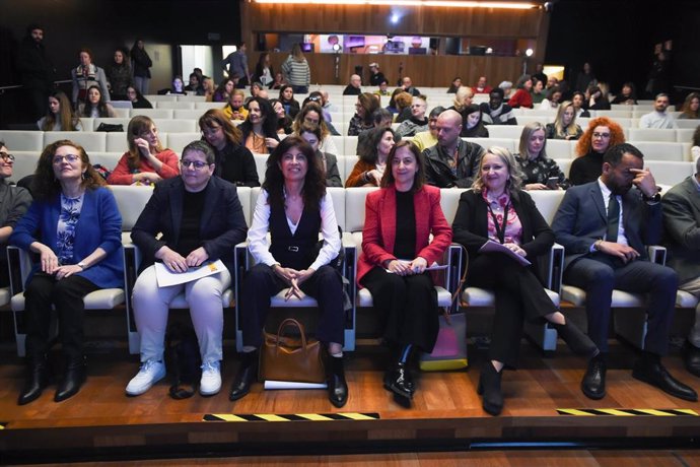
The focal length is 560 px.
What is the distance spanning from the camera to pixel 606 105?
7.58 m

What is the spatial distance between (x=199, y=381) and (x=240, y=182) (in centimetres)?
142

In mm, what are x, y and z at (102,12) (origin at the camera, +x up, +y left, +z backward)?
(3925, 4394, -10016)

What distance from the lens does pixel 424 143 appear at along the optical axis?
3.84 m

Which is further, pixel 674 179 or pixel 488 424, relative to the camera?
pixel 674 179

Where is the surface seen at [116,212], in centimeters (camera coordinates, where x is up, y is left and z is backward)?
(10, 108, -259)

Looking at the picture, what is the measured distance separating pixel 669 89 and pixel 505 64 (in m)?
3.20

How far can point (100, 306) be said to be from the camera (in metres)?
2.38

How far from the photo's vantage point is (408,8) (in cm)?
1183

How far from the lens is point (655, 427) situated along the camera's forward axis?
7.20ft

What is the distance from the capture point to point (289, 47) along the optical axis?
12.2m

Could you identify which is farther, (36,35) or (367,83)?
(367,83)

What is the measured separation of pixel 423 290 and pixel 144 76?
8405mm

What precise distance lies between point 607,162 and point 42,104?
21.9 feet

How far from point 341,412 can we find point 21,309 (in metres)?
1.43

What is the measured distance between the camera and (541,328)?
278 cm

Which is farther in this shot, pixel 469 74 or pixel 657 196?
pixel 469 74

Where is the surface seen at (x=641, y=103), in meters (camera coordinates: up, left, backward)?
(2.11, -4.73, -9.12)

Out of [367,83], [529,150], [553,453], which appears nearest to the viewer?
[553,453]

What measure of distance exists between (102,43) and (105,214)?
347 inches

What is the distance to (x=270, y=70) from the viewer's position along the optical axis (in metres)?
9.97

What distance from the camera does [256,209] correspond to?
2.54 metres

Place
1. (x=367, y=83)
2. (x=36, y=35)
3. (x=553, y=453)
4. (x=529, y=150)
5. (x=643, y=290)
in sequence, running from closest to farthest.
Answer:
(x=553, y=453)
(x=643, y=290)
(x=529, y=150)
(x=36, y=35)
(x=367, y=83)
